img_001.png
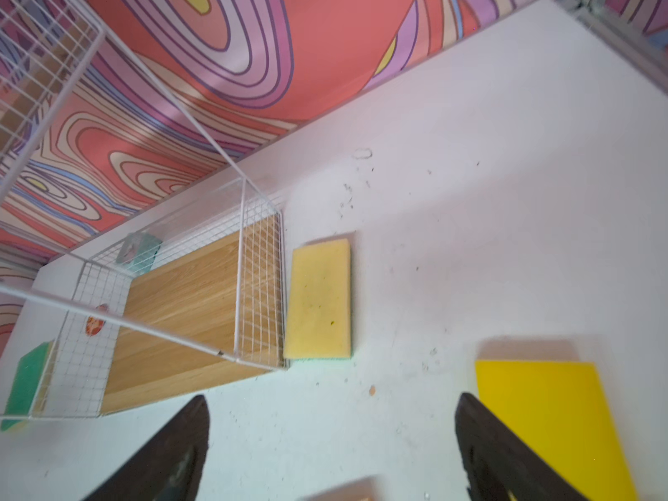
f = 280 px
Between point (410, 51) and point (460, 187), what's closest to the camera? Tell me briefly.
Point (460, 187), it seems.
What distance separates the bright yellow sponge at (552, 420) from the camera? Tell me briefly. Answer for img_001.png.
About 18.3 cm.
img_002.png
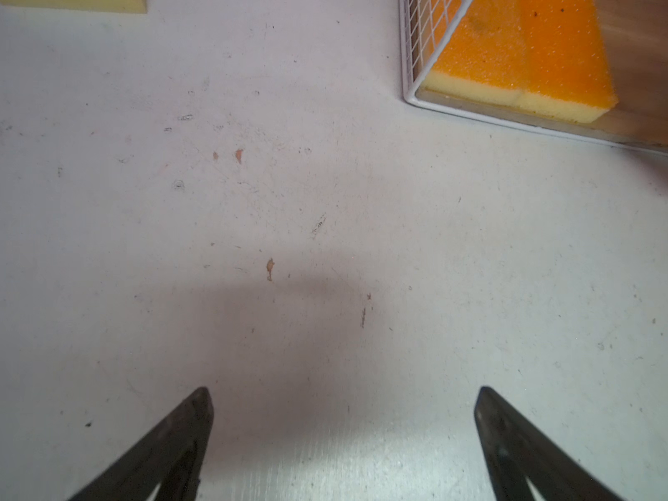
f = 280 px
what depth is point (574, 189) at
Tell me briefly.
20.5 cm.
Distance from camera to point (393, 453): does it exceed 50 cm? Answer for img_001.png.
No
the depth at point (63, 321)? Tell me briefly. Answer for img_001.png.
The depth is 53.2 cm.
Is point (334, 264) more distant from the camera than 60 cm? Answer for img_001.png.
No
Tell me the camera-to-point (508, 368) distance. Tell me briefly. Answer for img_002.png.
It's 16.4 cm away.
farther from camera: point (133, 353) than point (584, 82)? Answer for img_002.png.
No
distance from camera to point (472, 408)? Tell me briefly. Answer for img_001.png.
Approximately 8.5 cm.
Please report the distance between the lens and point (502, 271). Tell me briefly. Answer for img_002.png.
It's roughly 17.8 cm from the lens.
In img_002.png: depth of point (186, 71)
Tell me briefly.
I'd say 16.6 cm.
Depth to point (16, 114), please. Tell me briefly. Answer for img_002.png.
About 14.4 cm.
